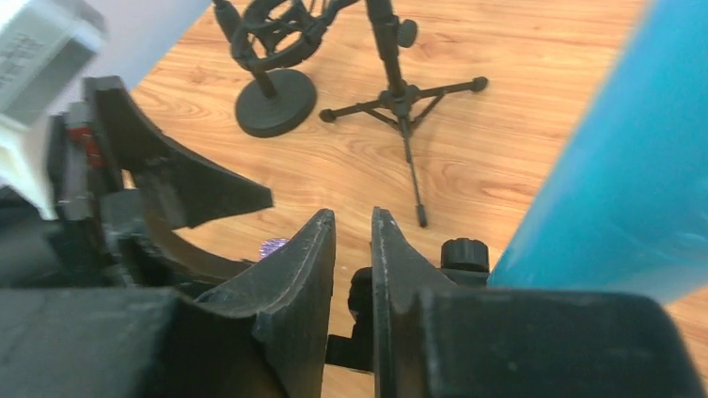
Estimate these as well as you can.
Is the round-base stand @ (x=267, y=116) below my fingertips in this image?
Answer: no
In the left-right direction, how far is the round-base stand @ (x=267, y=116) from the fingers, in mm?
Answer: 116 millimetres left
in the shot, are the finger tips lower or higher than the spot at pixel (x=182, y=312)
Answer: higher
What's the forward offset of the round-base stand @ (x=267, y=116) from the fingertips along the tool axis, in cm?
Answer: 29.1 centimetres
